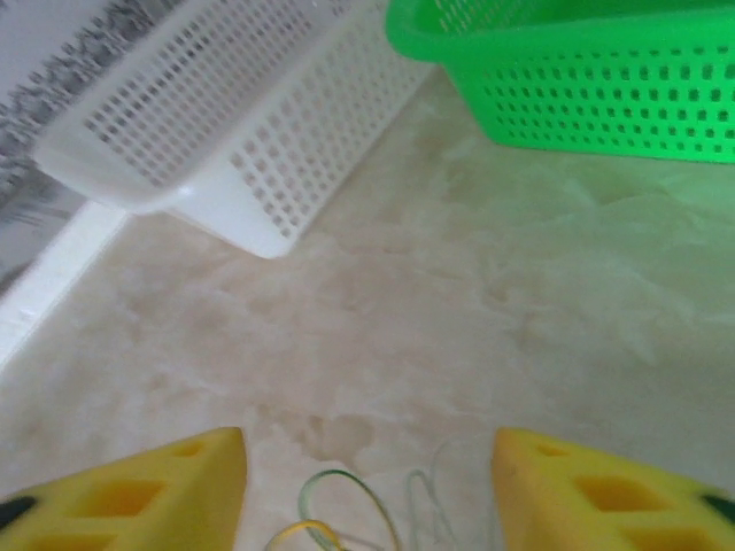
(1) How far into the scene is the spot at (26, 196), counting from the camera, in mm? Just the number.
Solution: 499
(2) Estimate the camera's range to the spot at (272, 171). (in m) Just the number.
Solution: 0.263
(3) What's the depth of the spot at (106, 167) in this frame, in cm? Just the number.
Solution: 39.0
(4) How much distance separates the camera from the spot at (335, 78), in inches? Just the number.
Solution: 10.6
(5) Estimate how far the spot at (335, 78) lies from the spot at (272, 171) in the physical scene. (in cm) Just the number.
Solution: 6.8
